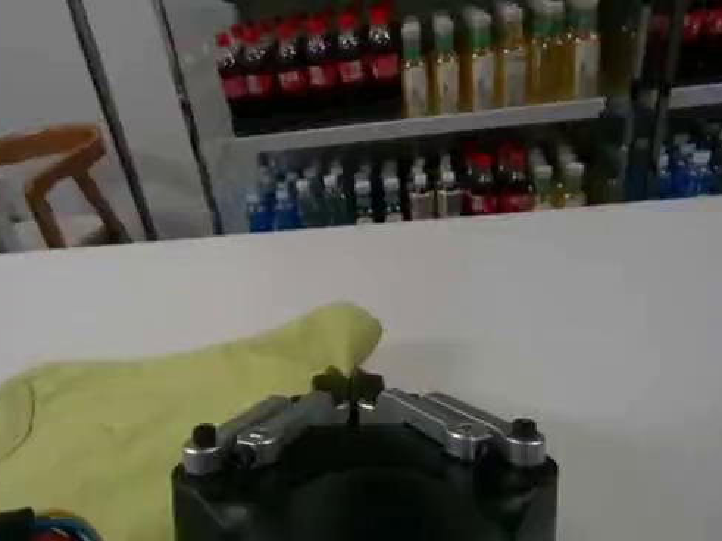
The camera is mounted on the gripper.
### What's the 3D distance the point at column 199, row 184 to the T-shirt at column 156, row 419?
175.7 centimeters

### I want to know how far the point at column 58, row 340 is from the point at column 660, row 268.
46.7 centimeters

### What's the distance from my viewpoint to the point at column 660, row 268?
36.5 centimeters

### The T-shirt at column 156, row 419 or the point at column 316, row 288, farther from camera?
the point at column 316, row 288

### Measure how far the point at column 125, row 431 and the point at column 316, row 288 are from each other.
17.7 centimeters

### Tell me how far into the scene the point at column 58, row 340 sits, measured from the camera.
37.6 centimeters

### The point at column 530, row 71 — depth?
109.8 centimeters

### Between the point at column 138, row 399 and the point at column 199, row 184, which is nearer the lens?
the point at column 138, row 399

